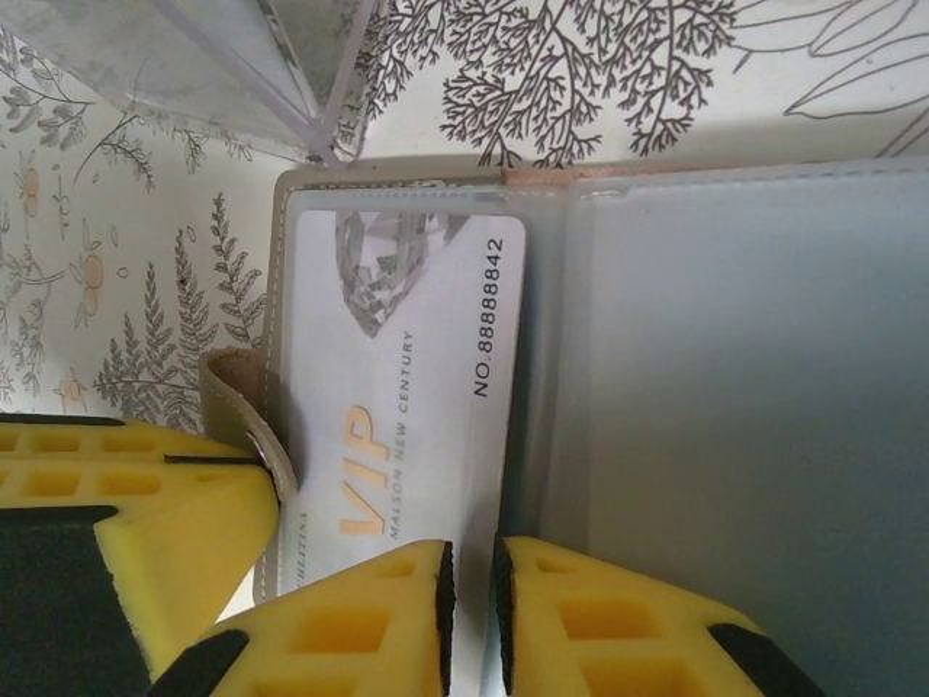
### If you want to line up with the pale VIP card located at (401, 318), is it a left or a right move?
From what I can see, left.

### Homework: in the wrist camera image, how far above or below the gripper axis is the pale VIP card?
I'd say 3 cm up.

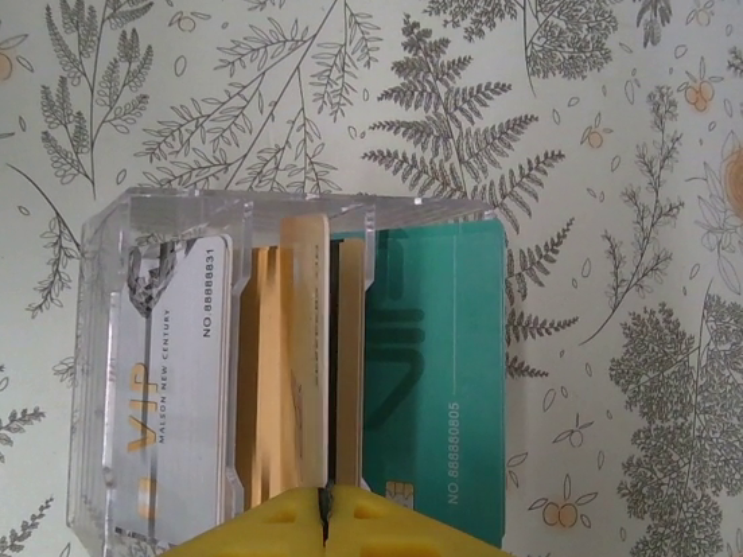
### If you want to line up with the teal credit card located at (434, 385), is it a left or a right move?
From what I can see, right.

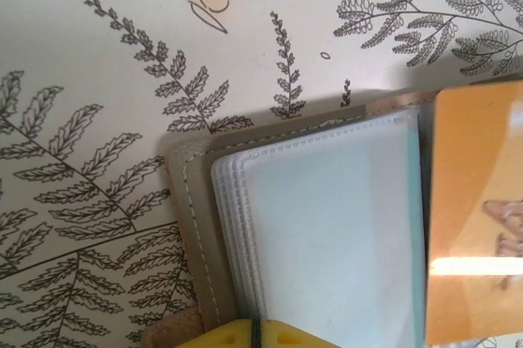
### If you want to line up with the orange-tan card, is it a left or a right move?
From what I can see, right.

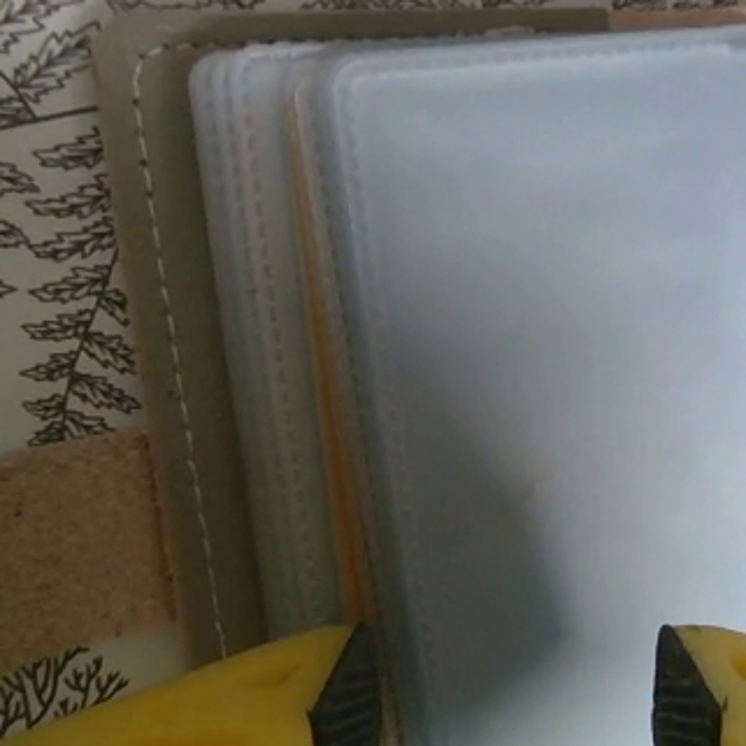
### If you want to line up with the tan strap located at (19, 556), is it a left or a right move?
From what I can see, left.

